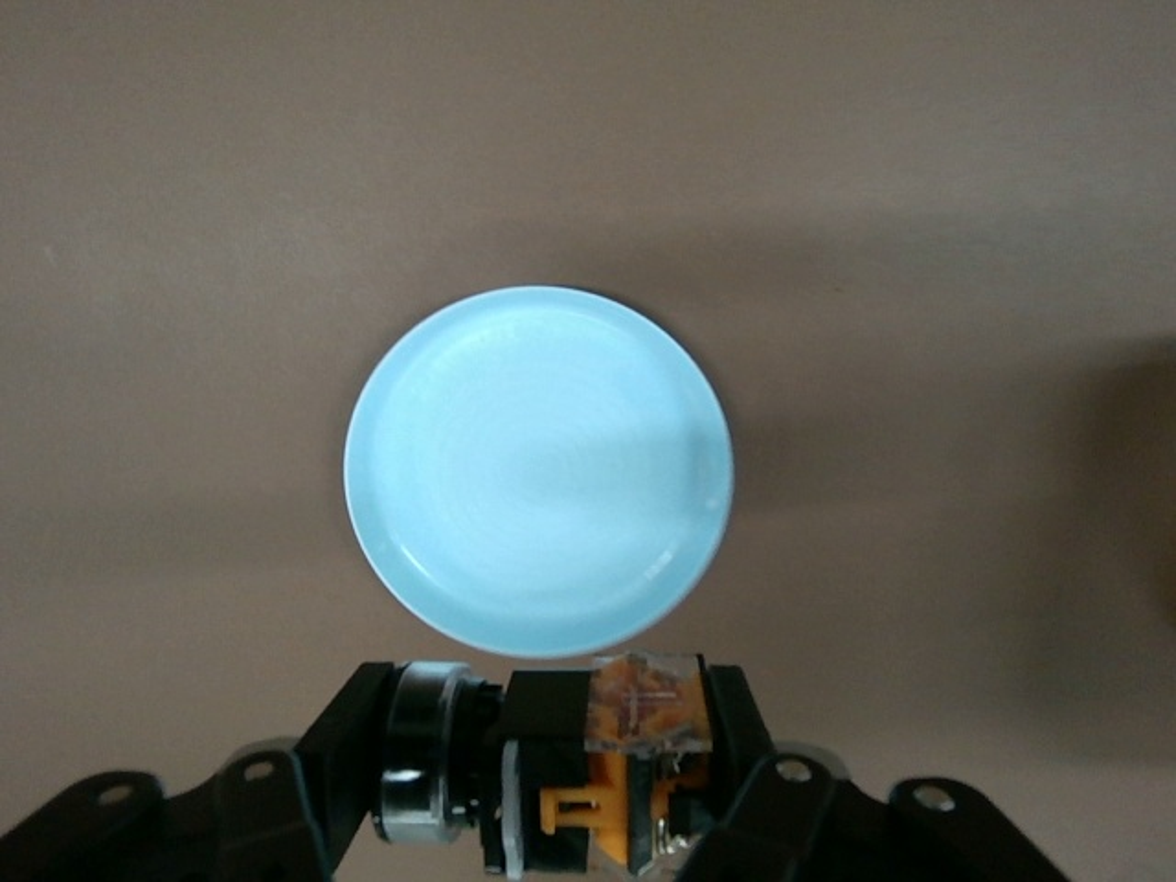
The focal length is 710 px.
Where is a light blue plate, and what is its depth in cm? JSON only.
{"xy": [537, 460], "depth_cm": 35.3}
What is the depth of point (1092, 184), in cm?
33.9
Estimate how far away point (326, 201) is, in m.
0.324
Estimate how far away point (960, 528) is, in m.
0.381
